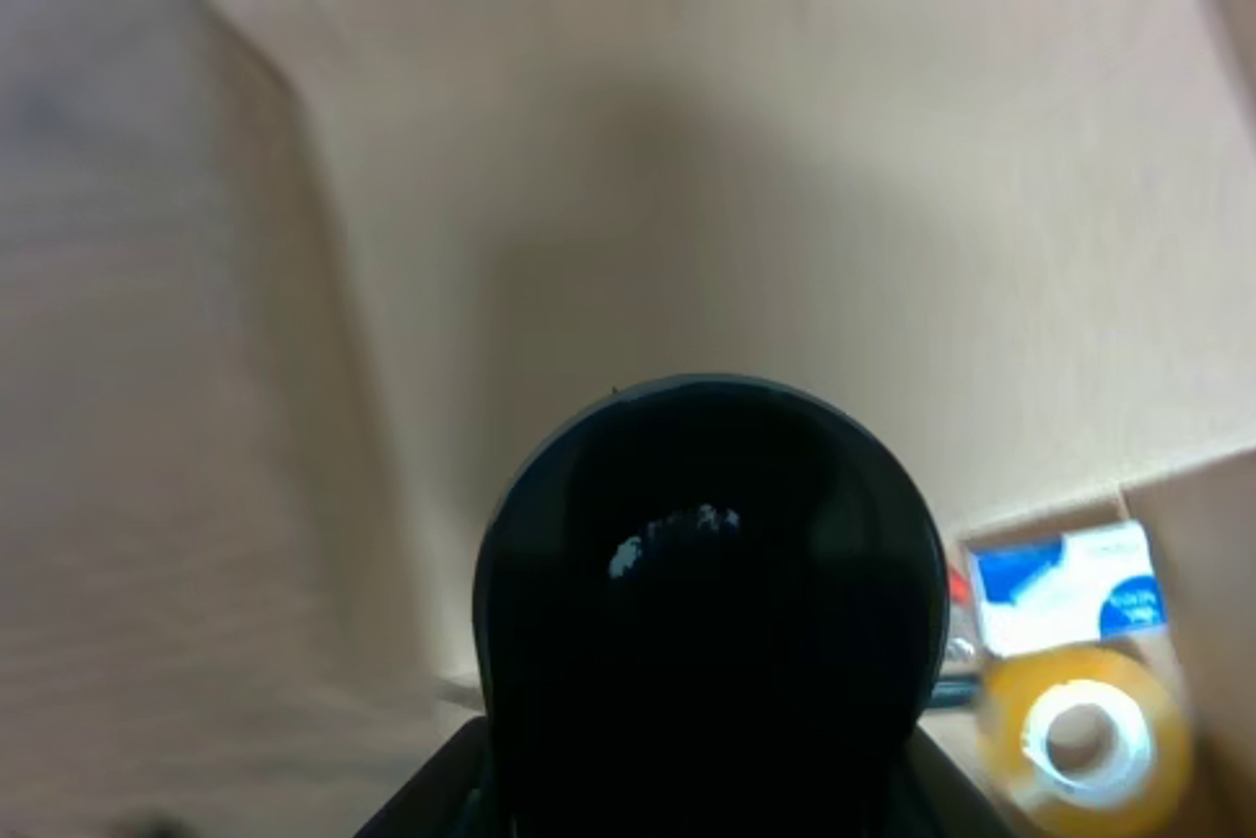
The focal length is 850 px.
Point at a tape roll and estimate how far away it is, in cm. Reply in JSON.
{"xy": [1104, 800], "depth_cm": 24.7}
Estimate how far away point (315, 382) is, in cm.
27.5
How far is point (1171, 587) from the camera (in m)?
0.24
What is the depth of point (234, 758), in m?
0.27
